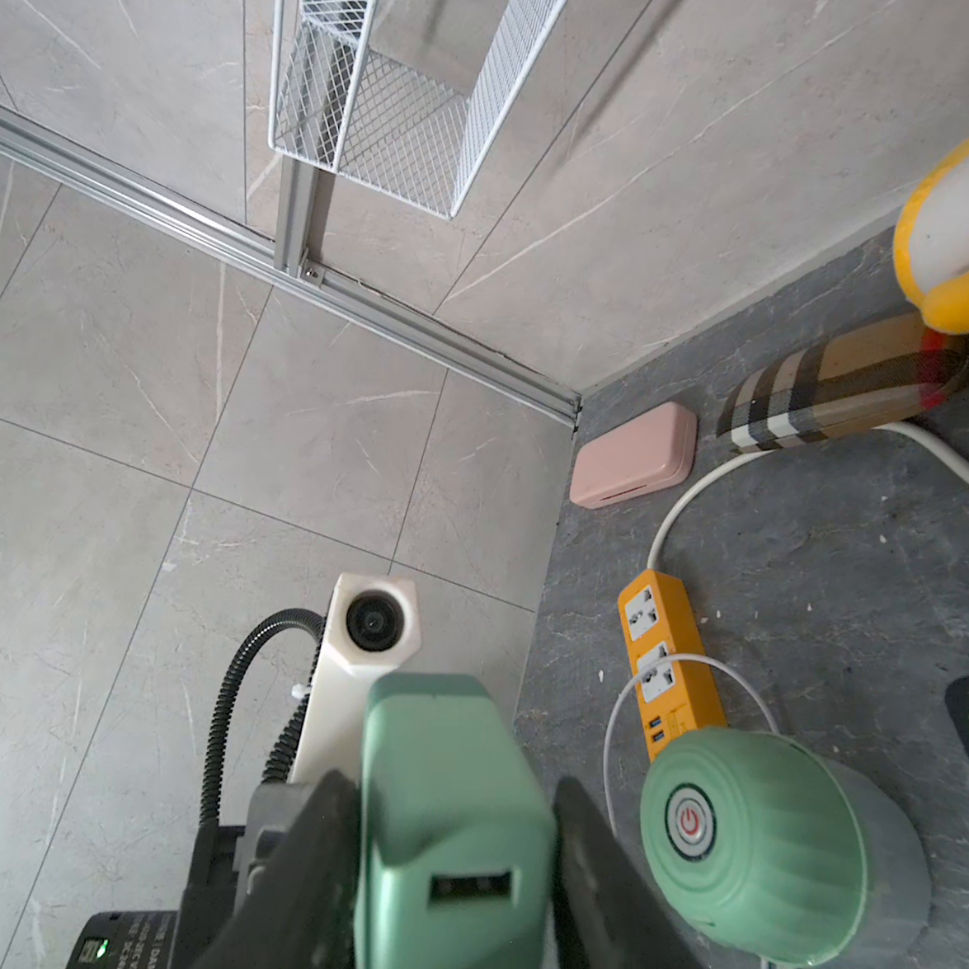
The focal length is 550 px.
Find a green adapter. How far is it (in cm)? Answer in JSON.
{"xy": [460, 822], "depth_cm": 7.5}
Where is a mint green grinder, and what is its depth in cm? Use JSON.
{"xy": [784, 853], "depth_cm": 22.3}
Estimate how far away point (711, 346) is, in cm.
53.1
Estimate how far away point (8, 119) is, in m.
0.614
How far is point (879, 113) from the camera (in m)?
0.360
